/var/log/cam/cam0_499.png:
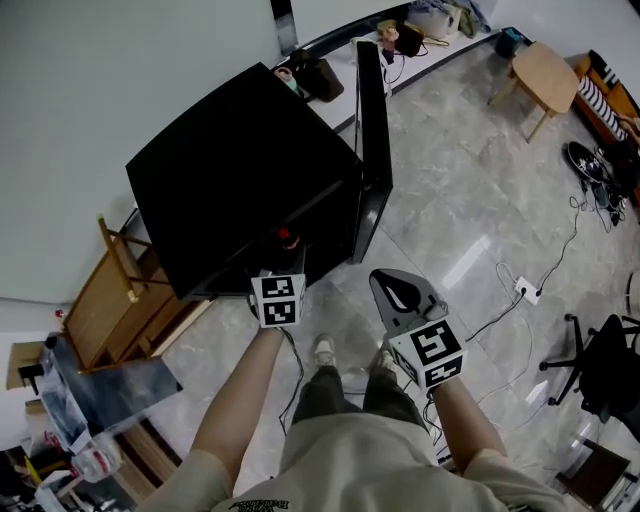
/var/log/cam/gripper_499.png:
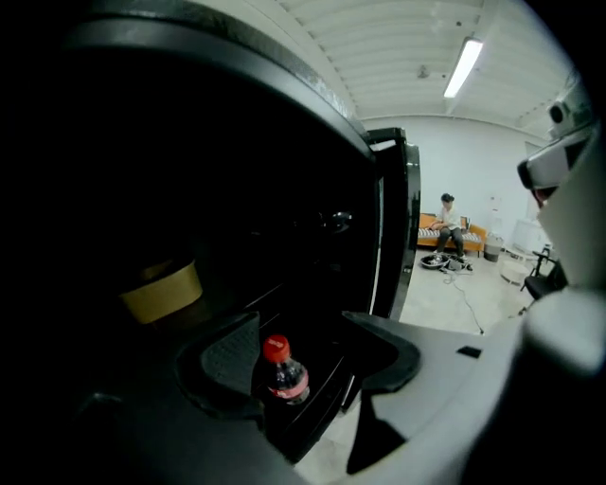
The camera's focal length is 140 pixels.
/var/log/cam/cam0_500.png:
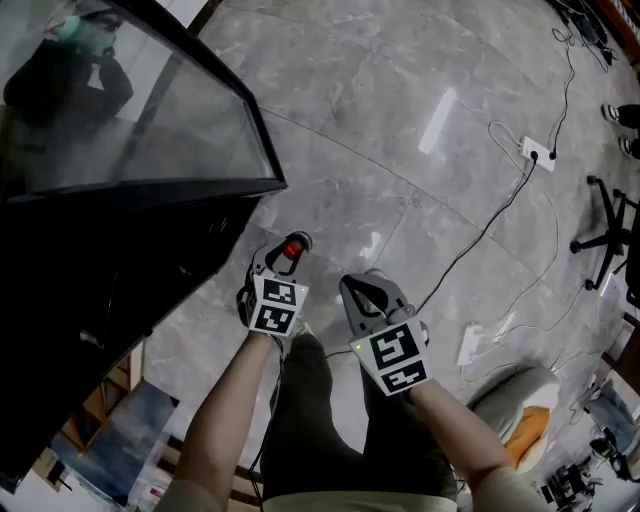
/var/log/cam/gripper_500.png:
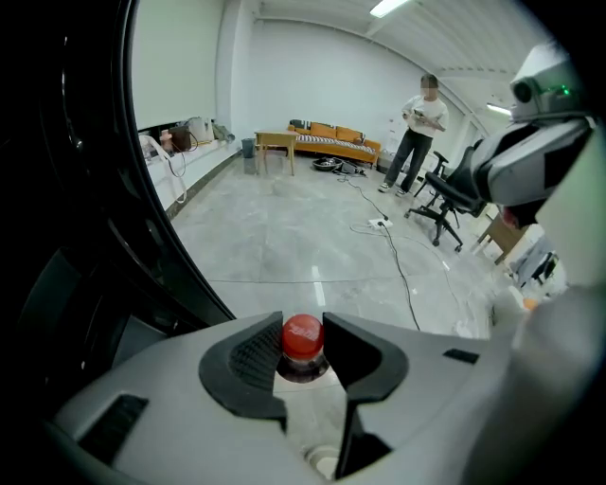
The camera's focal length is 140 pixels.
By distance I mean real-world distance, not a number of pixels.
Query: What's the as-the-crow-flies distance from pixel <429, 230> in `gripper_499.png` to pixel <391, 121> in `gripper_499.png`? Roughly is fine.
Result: about 2.47 m
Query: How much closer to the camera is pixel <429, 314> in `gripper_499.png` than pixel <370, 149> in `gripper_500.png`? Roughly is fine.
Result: 1.41 m
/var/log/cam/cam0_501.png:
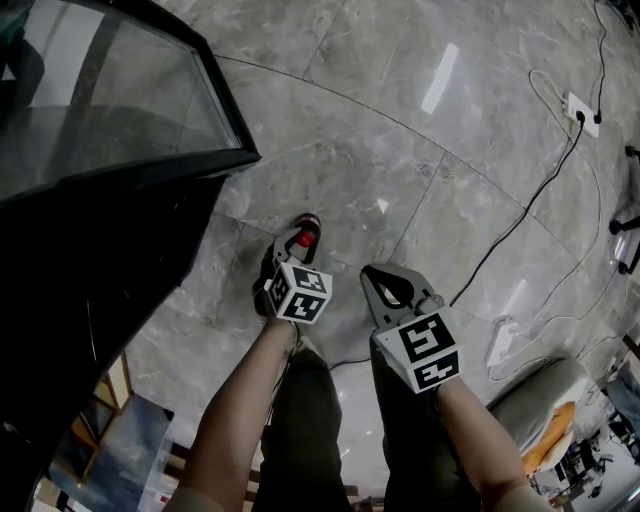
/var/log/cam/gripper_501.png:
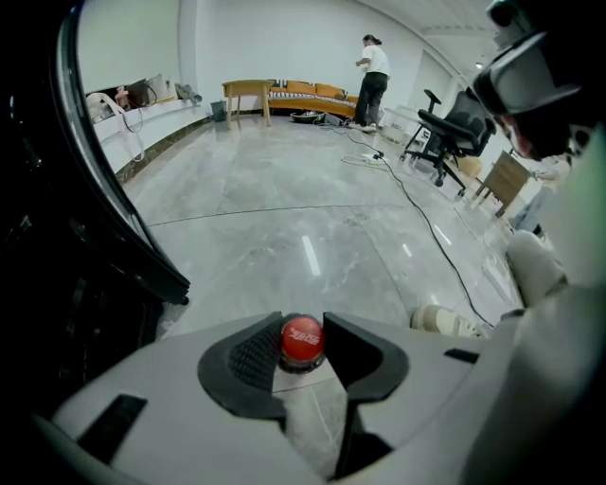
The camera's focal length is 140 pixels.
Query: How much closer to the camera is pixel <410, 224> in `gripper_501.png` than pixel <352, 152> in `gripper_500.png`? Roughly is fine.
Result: 1.94 m
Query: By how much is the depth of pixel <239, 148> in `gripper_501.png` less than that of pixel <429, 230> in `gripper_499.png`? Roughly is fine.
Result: 1.49 m
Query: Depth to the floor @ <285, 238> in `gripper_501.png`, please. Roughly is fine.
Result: about 0.35 m
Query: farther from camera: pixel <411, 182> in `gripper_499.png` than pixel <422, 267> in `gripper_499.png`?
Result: no
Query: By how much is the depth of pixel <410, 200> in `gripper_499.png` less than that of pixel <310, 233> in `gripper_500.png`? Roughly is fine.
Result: 0.74 m
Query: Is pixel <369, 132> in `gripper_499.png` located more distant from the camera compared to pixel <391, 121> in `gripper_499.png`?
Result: no
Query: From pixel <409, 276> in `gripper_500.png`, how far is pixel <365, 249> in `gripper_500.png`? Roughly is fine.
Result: about 0.33 m
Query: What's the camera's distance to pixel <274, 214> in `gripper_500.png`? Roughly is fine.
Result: about 1.00 m
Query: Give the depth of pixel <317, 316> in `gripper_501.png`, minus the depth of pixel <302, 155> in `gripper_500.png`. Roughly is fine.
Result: -2.37 m
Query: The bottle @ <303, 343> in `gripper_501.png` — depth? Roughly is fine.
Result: about 0.10 m
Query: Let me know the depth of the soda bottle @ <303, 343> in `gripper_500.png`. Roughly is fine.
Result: about 0.10 m
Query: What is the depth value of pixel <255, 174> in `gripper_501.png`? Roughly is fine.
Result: about 0.54 m
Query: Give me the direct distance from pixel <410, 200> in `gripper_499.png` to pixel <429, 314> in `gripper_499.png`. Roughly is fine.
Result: about 1.53 m
